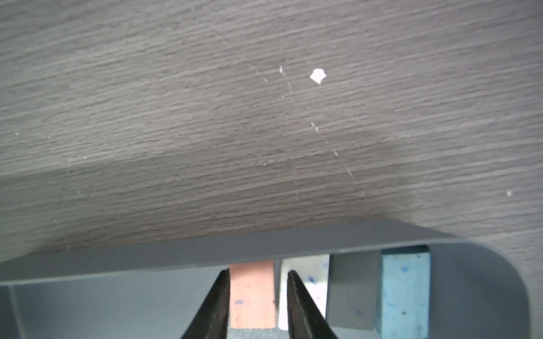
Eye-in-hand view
Q: How far is the pink eraser seen at 252,295 from me, looking through this camera (centimeters)? Return JSON.
A: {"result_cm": 10.3}
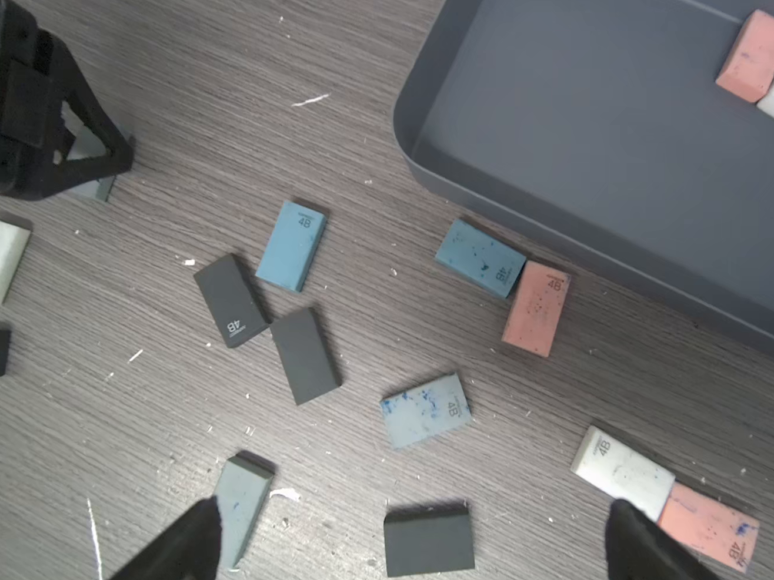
Q: How far is the black eraser seen at 429,537 from me, looking through this camera (centimeters)? Return JSON.
A: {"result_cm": 19.9}
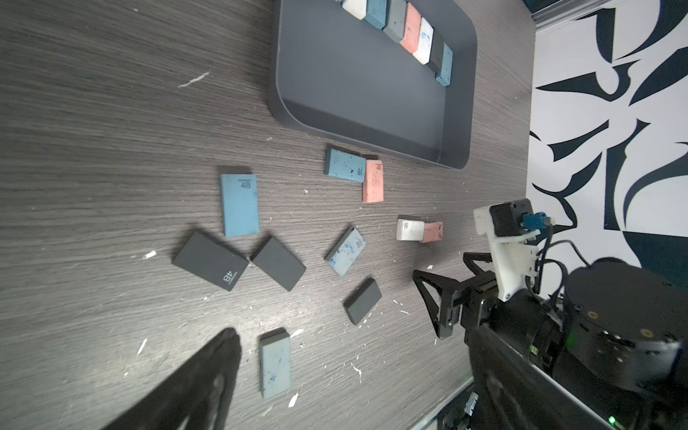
Q: How far is the storage box seen at 371,97 from me, looking through this camera (centimeters)? Return JSON.
A: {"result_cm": 26.6}
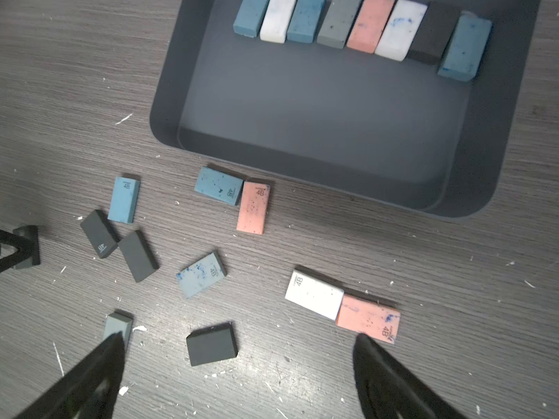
Q: How far is the storage box seen at 318,118 from me, looking through this camera (centimeters)? Return JSON.
A: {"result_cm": 22.1}
